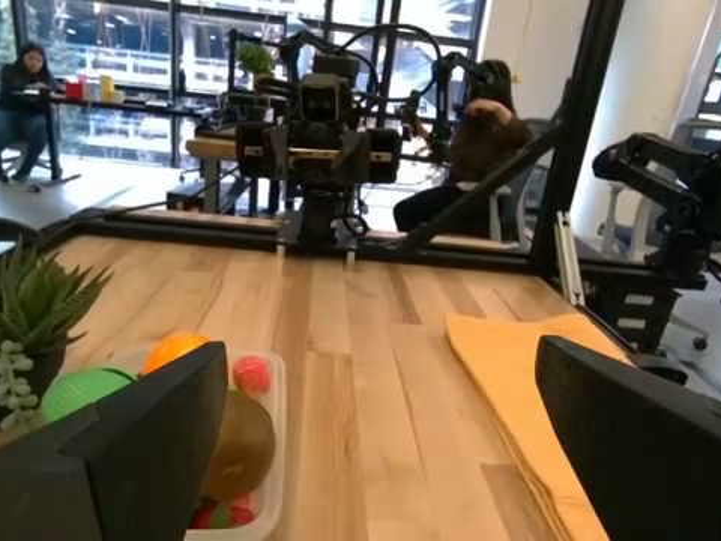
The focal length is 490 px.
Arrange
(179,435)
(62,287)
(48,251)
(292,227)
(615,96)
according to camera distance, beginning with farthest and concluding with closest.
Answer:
(615,96), (292,227), (48,251), (62,287), (179,435)

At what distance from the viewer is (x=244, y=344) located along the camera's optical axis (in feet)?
1.563

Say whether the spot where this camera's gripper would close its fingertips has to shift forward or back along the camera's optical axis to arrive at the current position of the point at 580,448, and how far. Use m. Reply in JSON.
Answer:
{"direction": "back", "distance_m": 0.017}

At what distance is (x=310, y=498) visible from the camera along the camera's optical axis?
30.5 centimetres

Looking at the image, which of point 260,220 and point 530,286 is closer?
point 530,286

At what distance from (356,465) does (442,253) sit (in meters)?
0.504

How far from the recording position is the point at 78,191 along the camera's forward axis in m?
3.991

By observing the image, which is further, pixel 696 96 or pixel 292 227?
pixel 696 96

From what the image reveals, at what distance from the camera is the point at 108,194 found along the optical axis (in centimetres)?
392.3

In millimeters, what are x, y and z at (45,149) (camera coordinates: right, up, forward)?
(-2642, 1014, 3923)

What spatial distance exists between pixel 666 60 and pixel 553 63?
78.7 centimetres

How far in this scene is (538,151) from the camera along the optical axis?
2.406ft

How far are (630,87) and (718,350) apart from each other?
7.161 ft

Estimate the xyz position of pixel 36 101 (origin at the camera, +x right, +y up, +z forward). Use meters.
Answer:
(-2.617, 1.365, 3.774)

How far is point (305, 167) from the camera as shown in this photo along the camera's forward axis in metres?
0.577

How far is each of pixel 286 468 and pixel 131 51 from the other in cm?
452.4

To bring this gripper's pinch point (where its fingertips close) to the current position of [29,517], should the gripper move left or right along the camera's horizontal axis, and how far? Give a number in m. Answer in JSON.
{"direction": "left", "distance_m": 0.038}

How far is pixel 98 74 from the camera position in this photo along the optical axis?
3930mm

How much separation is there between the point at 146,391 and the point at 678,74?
4599 mm

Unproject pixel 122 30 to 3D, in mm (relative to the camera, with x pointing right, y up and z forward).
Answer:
(-1966, 1975, 3898)

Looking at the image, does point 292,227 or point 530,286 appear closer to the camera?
point 530,286

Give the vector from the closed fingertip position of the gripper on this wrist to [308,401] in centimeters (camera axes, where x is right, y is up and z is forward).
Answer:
(-4.8, -8.9, 29.2)

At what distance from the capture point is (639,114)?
3.925 m

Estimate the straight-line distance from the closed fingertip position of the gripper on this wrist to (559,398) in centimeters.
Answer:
3.8

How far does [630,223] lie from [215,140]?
247.8 cm

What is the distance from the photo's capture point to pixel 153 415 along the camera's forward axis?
0.235 ft

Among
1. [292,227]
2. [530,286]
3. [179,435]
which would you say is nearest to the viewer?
[179,435]
